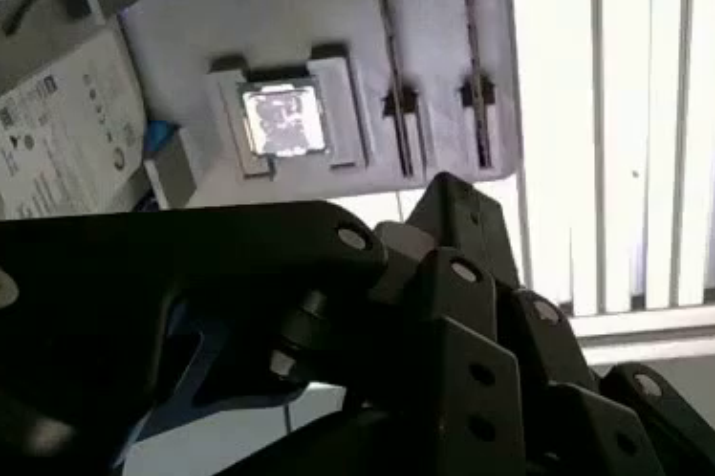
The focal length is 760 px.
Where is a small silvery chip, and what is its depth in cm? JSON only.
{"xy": [283, 109], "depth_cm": 34.3}
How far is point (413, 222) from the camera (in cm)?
15.2
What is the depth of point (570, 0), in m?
0.334
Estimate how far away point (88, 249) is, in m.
0.085
